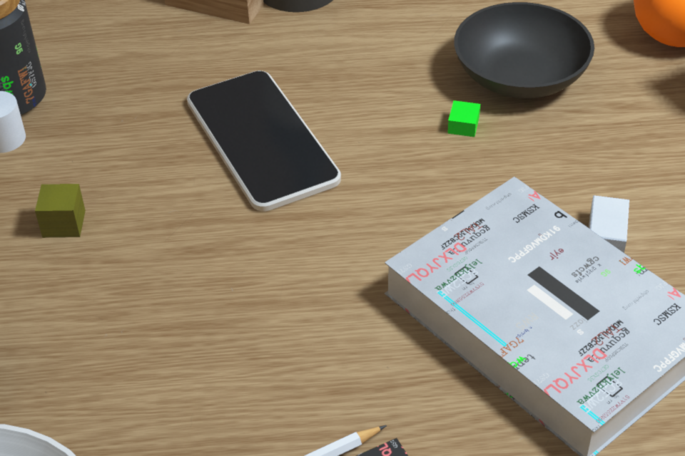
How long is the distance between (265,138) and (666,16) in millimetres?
342

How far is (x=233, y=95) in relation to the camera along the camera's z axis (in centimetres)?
100.6

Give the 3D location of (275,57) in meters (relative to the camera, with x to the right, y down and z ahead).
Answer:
(-0.057, -0.145, 1.053)

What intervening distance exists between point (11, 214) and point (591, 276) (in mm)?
428

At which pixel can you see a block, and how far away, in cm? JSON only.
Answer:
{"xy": [60, 210], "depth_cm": 88.9}

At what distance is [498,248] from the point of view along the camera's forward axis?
0.847 metres

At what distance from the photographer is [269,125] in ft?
3.211

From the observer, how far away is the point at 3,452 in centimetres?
74.1

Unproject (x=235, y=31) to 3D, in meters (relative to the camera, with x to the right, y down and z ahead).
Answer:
(-0.094, -0.171, 1.080)

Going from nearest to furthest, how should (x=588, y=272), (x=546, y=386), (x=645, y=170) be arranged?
1. (x=546, y=386)
2. (x=588, y=272)
3. (x=645, y=170)

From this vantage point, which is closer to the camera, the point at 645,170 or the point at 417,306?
the point at 417,306

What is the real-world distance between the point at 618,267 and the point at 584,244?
0.099 ft

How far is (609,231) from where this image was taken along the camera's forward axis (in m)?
0.874

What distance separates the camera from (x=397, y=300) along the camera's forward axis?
856 millimetres

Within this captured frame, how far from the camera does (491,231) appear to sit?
2.817ft

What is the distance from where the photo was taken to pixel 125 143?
980mm

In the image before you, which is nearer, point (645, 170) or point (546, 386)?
point (546, 386)

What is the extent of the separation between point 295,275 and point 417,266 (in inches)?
3.68
